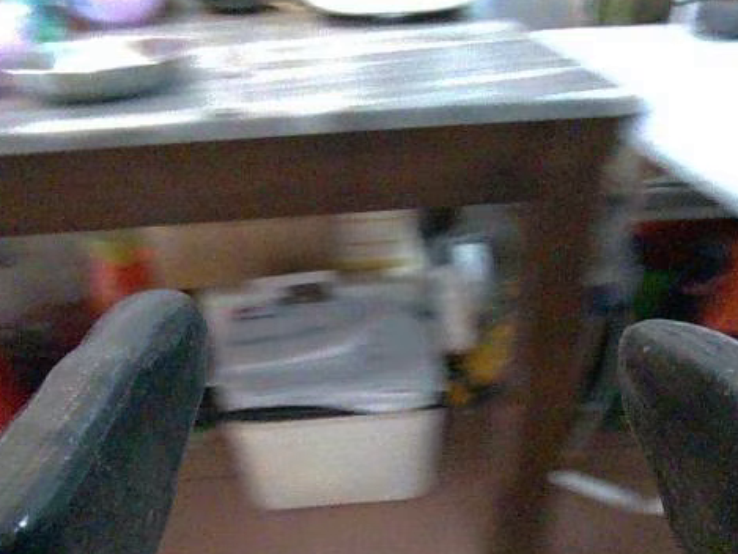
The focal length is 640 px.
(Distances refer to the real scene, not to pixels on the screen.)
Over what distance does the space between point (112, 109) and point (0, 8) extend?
0.224 m

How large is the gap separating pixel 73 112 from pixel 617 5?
0.768 m

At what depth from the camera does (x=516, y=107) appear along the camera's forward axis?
1.588 ft

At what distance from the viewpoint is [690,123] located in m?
0.446

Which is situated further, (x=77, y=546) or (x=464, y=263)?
(x=464, y=263)

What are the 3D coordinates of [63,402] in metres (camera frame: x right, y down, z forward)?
(-0.033, 0.013, 0.068)

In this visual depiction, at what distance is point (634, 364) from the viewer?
0.097 meters

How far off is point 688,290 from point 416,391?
0.454m

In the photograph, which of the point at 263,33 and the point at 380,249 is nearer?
the point at 263,33

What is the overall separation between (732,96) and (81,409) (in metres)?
0.538

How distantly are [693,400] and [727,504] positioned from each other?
1.3cm

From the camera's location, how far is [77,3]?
86.6 centimetres

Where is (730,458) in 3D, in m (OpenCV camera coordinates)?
(0.042, 0.021, 0.073)

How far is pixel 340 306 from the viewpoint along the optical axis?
1062 millimetres

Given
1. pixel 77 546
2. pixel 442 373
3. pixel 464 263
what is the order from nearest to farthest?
1. pixel 77 546
2. pixel 442 373
3. pixel 464 263

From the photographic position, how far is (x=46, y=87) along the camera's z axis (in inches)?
20.12

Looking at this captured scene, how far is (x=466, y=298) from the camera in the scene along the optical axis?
1.048 metres

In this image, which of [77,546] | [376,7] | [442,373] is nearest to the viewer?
[77,546]

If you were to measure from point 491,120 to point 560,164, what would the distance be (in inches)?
3.15

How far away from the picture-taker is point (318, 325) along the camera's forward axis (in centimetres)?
102.0

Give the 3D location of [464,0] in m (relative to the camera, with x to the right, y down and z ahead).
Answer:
(0.120, -0.346, 0.803)

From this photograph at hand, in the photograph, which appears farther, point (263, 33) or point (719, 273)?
point (719, 273)

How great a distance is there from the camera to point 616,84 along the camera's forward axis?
0.517 meters
